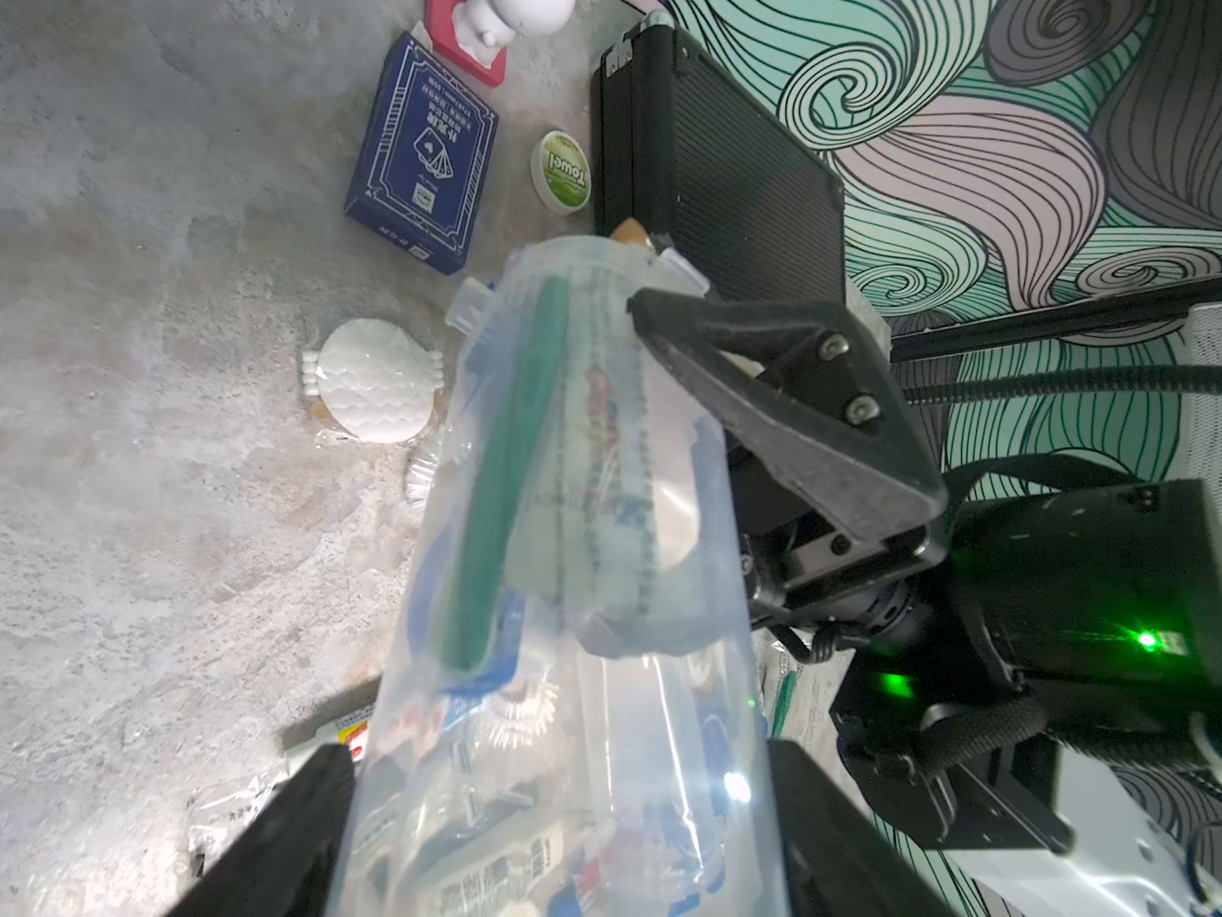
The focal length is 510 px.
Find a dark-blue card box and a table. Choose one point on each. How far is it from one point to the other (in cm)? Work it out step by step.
Dark-blue card box: at (418, 158), depth ≈ 25.7 cm
Table: at (25, 475), depth ≈ 18.1 cm
Difference across the image ≈ 19.0 cm
Depth difference = 25.7 - 18.1 = 7.6 cm
Straight-line distance = √(difference across the image² + depth difference²) = √(19.0² + 7.6²) = 20.5 cm
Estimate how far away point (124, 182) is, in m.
0.20
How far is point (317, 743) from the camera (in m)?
0.24
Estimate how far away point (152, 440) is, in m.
0.20
